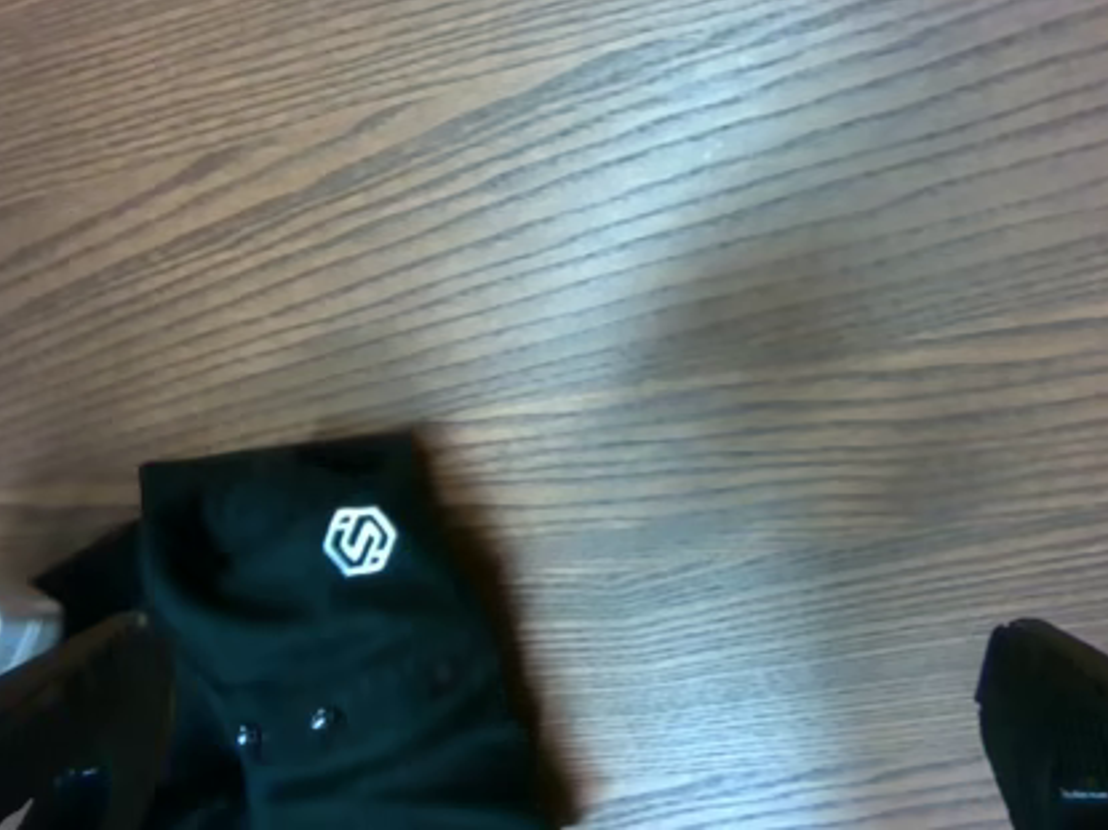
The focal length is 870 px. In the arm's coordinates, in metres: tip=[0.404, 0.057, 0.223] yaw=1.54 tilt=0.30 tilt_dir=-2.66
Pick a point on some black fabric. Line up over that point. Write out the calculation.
Black fabric: pixel (353, 727)
Where the gripper would land: (670, 336)
Error right in the image ≈ -0.107 m
Error up in the image ≈ -0.137 m
Image right, in the arm's axes = (cos(yaw), sin(yaw)) = (cos(1.54), sin(1.54)) = (0.031, 1.000)
Image up, in the arm's axes = (-sin(yaw), cos(yaw)) = (-1.000, 0.031)
Move = error right × image right + error up × image up = -0.107 × (0.031, 1.000) + (-0.137) × (-1.000, 0.031) = (0.134, -0.111) m
Target = tip + move = (0.404, 0.057) + (0.134, -0.111) = (0.538, -0.054) m
Distance to move = √(0.134² + (-0.111)²) = 0.174 m
Lined up to begin with (within 0.02 m)? 0.174 ≥ 0.02, so no
